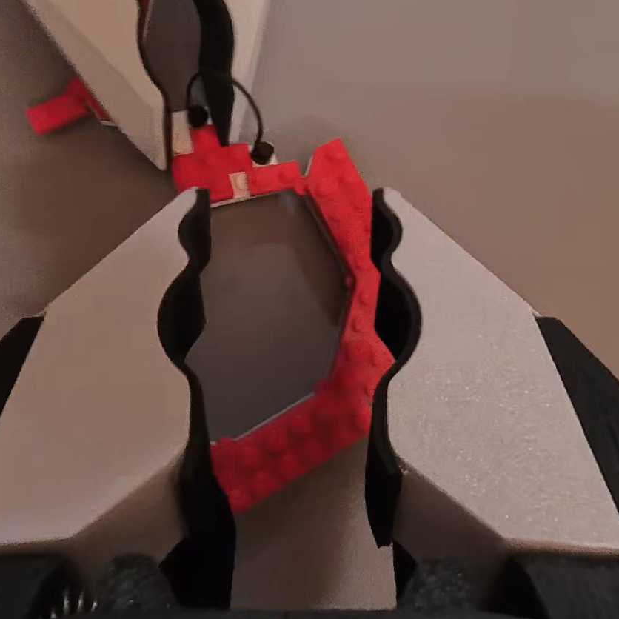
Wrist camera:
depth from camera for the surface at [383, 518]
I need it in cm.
8.0 centimeters
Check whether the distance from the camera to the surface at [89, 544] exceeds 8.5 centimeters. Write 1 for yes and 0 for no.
0
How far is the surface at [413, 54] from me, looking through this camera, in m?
0.195 meters
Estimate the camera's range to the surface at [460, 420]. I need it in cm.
7.9 centimeters
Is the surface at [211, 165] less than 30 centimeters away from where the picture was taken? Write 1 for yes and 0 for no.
1
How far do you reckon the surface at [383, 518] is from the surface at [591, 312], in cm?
14.2 centimeters
